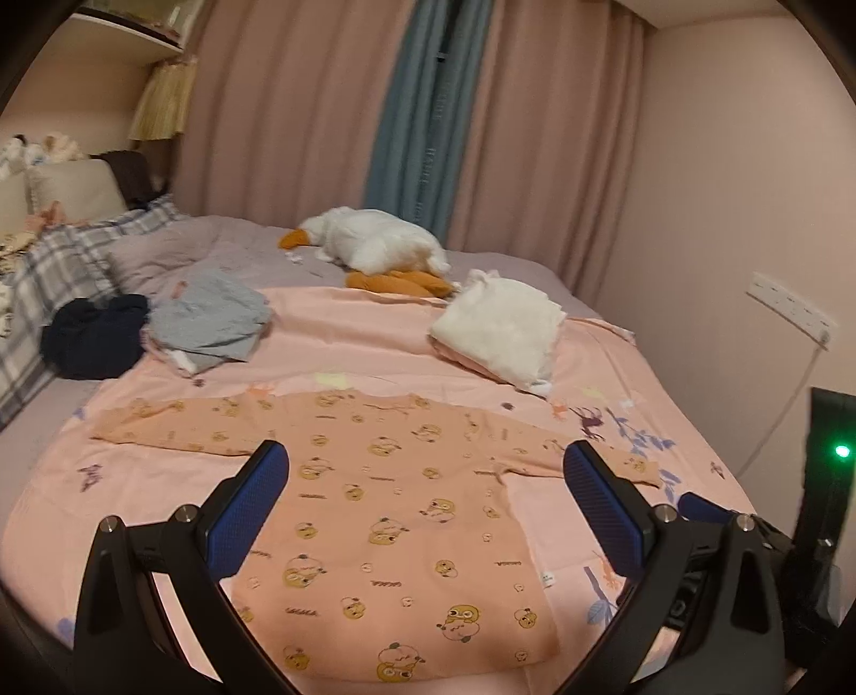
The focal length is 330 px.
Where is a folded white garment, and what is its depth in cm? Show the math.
Pixel: (497, 332)
Edge pixels: (448, 303), (555, 353)
Apparent size = √((555 - 448)² + (353 - 303)²) = 118 px
Actual size ≈ 26.6 cm
Distance = focal length · actual size / apparent size = 330 · 26.6 / 118 = 74.4 cm
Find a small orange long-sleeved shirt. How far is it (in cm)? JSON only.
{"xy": [396, 513], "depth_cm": 37.9}
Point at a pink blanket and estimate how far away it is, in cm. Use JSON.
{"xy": [342, 342], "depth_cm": 72.6}
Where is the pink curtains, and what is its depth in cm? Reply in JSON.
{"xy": [300, 107], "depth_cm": 106.2}
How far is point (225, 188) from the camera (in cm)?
118.1
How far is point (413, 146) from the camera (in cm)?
121.1
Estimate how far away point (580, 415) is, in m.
0.646
